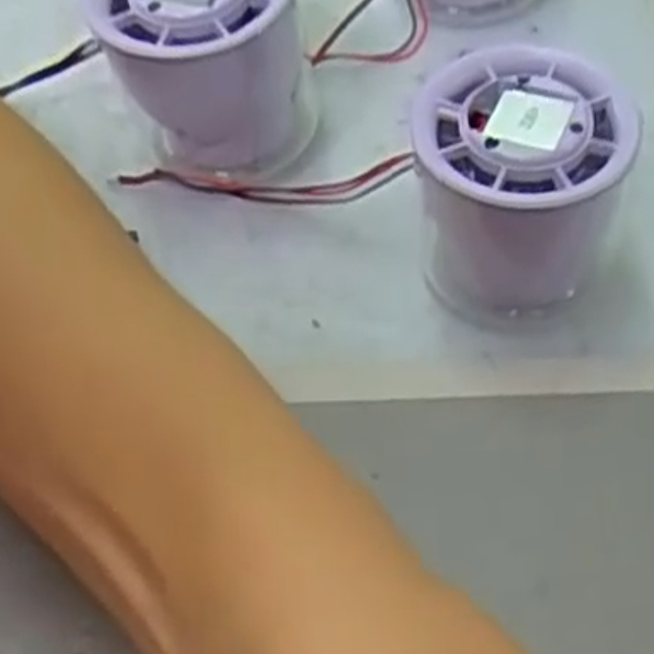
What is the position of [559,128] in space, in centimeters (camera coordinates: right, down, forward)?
(5.9, -4.9, 26.6)

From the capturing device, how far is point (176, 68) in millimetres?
309

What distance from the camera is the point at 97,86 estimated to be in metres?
0.367

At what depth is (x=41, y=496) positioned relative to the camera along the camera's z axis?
19.1 cm

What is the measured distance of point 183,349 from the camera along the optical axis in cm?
18.1

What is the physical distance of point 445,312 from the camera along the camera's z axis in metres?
0.301

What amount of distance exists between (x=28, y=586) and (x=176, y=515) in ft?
0.422

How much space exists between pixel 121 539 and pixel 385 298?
152 millimetres

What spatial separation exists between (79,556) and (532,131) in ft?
0.501

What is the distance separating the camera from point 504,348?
11.55 inches

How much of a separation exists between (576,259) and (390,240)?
0.057 meters

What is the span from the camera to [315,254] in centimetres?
32.3

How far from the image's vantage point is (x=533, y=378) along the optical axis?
282 millimetres

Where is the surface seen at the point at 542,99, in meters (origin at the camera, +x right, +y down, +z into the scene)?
(0.056, -0.058, 0.276)

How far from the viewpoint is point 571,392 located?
0.913ft

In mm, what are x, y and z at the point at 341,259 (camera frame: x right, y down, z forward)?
(5, -19, 318)
